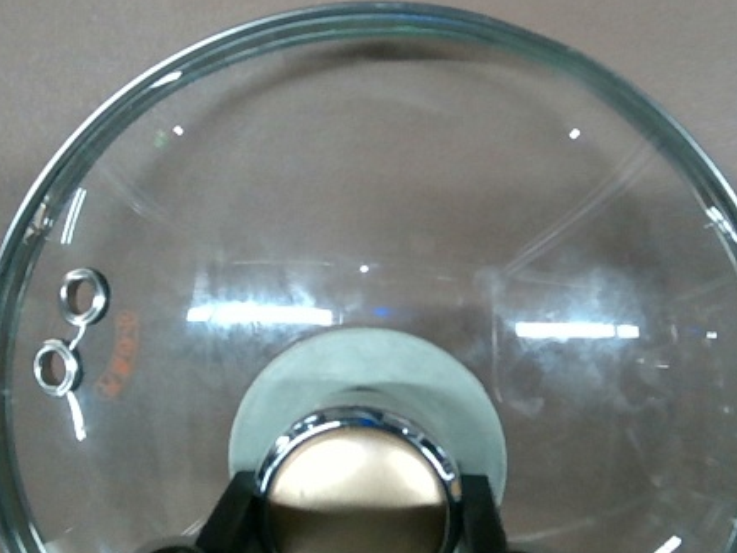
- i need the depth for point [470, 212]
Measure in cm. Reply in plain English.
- Point [470, 212] sits about 21.0 cm away.
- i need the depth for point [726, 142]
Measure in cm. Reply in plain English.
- Point [726, 142] sits about 20.8 cm away.
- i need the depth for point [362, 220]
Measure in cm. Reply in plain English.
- Point [362, 220] sits about 21.3 cm away.
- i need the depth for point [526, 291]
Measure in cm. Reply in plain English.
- Point [526, 291] sits about 21.1 cm away.
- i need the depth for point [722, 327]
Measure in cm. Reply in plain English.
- Point [722, 327] sits about 20.5 cm away.
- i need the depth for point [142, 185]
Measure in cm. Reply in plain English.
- Point [142, 185] sits about 21.3 cm away.
